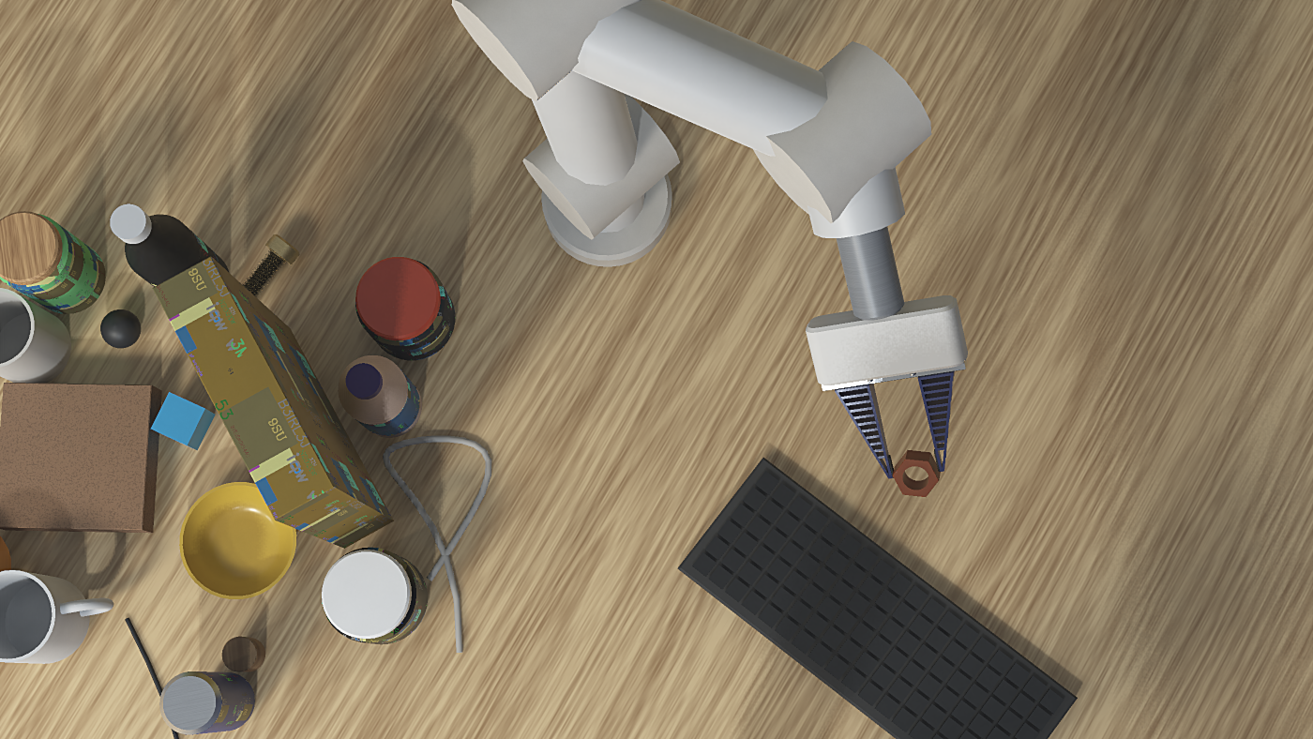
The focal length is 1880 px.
**Question:** Roughly how far is the bottle at (380, 396) from pixel (55, 272) in the actual scene, in meters?
**Answer:** Estimated: 0.32 m.

**Question:** Roughly how far is the ball at (120, 328) from the can at (206, 702) in the actual scene, in meters?
**Answer:** Estimated: 0.37 m.

**Question:** Roughly how far is pixel (566, 226) from pixel (89, 611) in the actual scene, in meters?
**Answer:** Estimated: 0.56 m.

**Question:** Roughly how far is pixel (603, 22) from pixel (580, 97) in the actual scene, in meters?
**Answer:** Estimated: 0.11 m.

**Question:** Roughly how far is pixel (10, 7) from pixel (562, 525) in the actual scene, in meters?
**Answer:** Estimated: 0.74 m.

